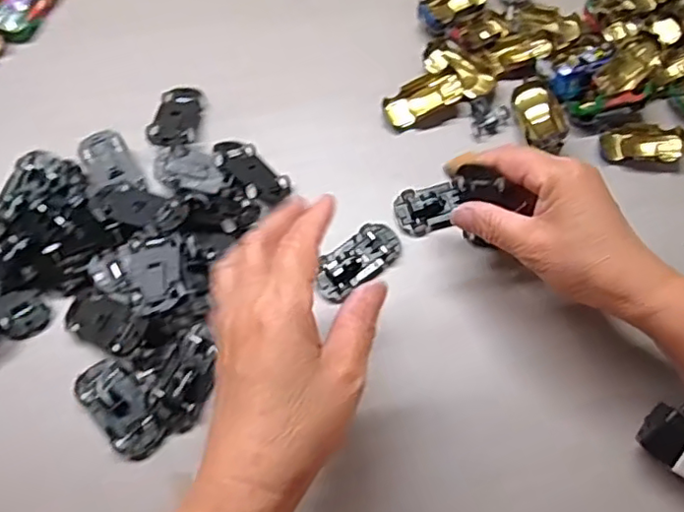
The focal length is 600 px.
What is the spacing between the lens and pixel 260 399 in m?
0.266

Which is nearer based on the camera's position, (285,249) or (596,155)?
(285,249)

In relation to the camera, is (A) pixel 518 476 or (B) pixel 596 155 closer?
(A) pixel 518 476

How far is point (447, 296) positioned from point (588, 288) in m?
0.111

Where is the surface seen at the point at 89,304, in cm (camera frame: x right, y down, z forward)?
(-15.9, 3.3, 42.4)

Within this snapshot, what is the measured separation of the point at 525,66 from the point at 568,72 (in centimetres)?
4.1

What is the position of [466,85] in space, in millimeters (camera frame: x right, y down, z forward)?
(102, -136, 477)

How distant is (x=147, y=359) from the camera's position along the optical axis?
16.19 inches

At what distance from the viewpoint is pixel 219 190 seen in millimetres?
454

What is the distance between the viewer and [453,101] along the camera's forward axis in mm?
466

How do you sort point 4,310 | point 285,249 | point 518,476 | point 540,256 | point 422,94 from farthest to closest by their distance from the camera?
point 422,94, point 4,310, point 518,476, point 540,256, point 285,249

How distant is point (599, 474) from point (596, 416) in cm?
3.5

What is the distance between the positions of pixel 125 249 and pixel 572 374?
0.302 meters

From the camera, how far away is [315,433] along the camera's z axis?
0.263 m

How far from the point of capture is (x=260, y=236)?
0.315 metres

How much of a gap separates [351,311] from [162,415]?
15.2 cm

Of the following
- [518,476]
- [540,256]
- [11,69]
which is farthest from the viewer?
[11,69]

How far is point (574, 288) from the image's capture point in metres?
0.320

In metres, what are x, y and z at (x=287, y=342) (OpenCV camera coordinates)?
(-0.022, 0.038, 0.273)

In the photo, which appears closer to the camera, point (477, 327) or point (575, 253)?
point (575, 253)

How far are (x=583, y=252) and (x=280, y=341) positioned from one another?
0.167 metres

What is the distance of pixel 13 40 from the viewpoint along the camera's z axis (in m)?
0.541

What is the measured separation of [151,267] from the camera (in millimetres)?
408
